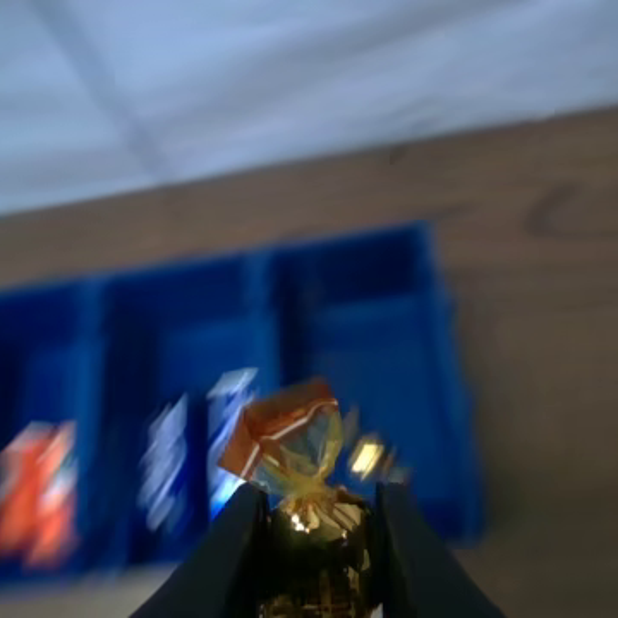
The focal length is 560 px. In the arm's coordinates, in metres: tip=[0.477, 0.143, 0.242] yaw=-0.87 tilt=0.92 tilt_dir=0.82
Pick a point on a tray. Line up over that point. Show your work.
Tray: pixel (84, 351)
Where the gripper would land: (333, 486)
Offset right in the picture ~ -0.169 m
Offset up in the picture ~ 0.093 m
Picture right, in the arm's axes = (cos(yaw), sin(yaw)) = (cos(-0.87), sin(-0.87)) = (0.645, -0.764)
Picture up, in the arm's axes = (-sin(yaw), cos(yaw)) = (0.764, 0.645)
Move = offset right * picture right + offset up * picture up = -0.169 * (0.645, -0.764) + 0.093 * (0.764, 0.645) = (-0.038, 0.189) m
Target = tip + move = (0.477, 0.143) + (-0.038, 0.189) = (0.439, 0.332) m
Length of the move = sqrt((-0.038)**2 + 0.189**2) = 0.193 m
Lined up before moving (within 0.02 m)? 0.193 >= 0.02, so no
